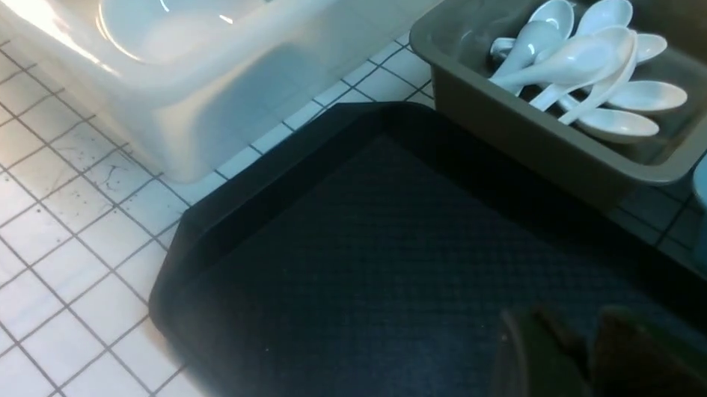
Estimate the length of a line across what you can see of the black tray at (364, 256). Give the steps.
True size ~ 39.3 cm
Opposite edges: (160, 269), (687, 269)
Size in the image = 687 - 160 = 527 px
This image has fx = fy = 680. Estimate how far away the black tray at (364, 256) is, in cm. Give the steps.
Depth = focal length * true size / size in the image = 680 * 39.3 / 527 = 50.7 cm
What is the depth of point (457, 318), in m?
0.496
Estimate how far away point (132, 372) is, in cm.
46.8
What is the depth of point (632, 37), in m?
0.608
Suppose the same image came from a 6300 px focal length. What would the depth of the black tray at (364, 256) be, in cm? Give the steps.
Depth = focal length * true size / size in the image = 6300 * 39.3 / 527 = 469.8 cm
